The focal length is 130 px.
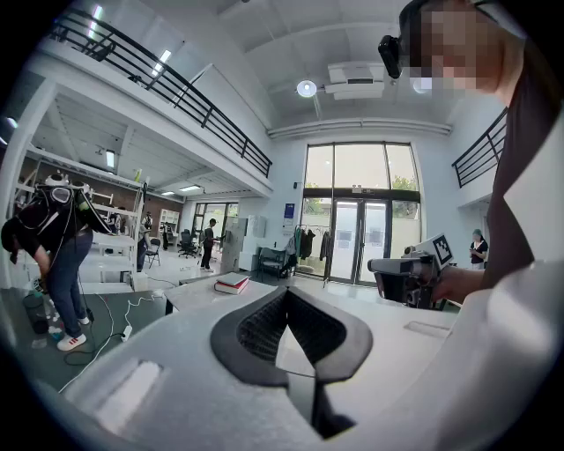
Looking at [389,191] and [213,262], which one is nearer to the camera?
[389,191]

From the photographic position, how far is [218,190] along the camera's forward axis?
4881mm

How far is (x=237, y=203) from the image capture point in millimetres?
5160

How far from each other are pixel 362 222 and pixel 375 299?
6.541 ft

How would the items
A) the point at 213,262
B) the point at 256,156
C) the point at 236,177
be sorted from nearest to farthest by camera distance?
the point at 236,177, the point at 256,156, the point at 213,262

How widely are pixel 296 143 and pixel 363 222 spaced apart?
136.63 inches

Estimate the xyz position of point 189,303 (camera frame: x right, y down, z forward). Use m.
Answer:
(-0.493, 0.426, 0.542)

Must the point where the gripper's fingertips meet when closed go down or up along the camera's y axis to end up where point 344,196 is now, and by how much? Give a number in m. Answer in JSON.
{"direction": "up", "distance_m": 0.785}

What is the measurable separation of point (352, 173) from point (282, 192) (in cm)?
226.7

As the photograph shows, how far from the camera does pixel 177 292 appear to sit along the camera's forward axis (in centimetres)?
61.2

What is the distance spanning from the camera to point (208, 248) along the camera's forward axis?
3.826 metres

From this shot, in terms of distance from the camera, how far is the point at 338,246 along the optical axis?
3560 millimetres

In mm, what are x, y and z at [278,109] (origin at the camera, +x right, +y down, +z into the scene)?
(-178, -4112, 3999)

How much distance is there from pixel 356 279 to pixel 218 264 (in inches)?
180.15

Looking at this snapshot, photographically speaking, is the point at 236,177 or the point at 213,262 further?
the point at 213,262

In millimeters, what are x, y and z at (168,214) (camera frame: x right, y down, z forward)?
(-5554, -365, 5244)

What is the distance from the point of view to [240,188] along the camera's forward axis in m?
4.489

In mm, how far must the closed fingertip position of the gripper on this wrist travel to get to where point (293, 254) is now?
3558

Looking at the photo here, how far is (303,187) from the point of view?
4075 millimetres

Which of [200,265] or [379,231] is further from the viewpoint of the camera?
[200,265]

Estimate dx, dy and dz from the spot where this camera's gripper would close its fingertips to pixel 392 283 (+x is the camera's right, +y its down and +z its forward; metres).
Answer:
(0.203, 0.065, 0.092)

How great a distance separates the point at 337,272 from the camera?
3.466 meters

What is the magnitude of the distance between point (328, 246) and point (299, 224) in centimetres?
108.4

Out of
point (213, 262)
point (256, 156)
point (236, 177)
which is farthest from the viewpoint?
point (213, 262)

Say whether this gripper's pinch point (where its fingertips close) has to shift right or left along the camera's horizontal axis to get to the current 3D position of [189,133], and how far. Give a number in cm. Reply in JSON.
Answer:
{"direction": "left", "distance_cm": 161.1}

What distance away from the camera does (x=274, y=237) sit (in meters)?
4.035

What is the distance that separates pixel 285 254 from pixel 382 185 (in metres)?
3.438
